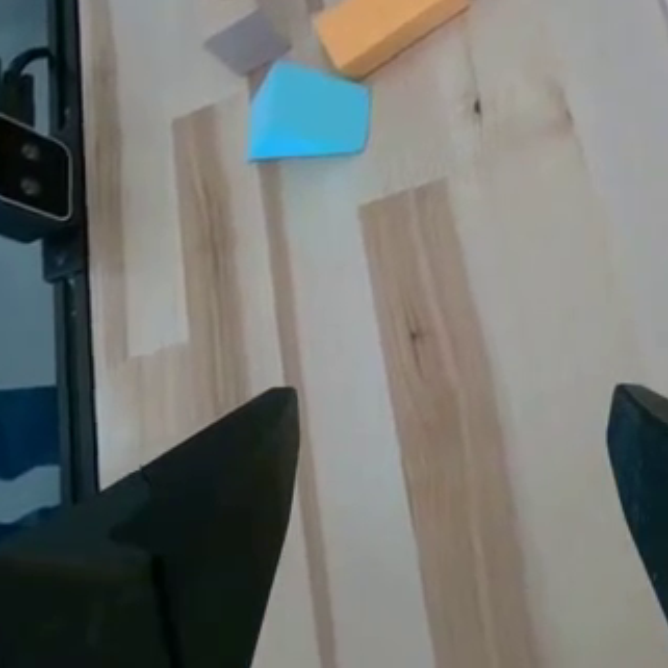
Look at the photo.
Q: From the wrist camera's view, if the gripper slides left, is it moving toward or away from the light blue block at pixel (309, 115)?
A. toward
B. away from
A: A
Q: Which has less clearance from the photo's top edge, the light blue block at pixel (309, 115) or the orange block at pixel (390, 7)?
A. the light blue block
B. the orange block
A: B
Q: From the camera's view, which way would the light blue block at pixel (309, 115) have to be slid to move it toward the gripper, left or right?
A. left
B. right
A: B
